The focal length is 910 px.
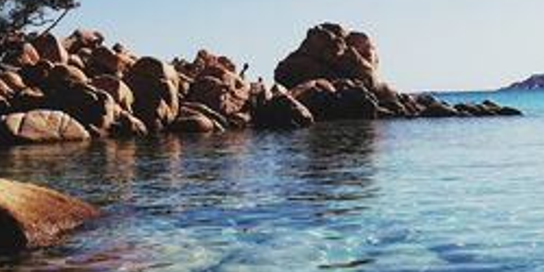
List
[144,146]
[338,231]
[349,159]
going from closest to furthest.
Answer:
1. [338,231]
2. [349,159]
3. [144,146]

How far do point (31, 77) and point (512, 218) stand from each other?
37.2 meters

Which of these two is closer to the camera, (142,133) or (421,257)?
(421,257)

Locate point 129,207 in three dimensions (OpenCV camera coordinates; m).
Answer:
(-2.87, 1.45, 18.47)

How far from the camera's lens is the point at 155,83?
49849 mm

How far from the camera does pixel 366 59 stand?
3017 inches

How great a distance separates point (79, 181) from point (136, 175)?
2.14m

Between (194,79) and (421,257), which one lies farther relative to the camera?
(194,79)

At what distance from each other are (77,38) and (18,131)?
28527 mm

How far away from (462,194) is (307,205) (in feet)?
12.4

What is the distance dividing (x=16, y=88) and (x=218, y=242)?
3561cm

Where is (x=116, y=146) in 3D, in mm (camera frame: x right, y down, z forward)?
(-6348, 442, 37374)

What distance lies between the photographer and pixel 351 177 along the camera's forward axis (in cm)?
2434

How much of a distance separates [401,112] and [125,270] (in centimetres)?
5904

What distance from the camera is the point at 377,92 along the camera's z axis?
238 feet

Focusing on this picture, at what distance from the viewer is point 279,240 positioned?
14281mm

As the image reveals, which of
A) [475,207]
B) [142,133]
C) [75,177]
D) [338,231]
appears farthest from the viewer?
[142,133]

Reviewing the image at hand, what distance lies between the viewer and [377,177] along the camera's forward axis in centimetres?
2440

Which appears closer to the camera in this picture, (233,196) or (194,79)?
(233,196)

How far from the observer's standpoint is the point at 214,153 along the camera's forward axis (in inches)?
1334

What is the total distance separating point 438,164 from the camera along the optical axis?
2823cm

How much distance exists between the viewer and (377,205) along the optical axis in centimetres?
1852

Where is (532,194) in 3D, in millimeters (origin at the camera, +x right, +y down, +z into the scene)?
(5667, 1280, 19850)
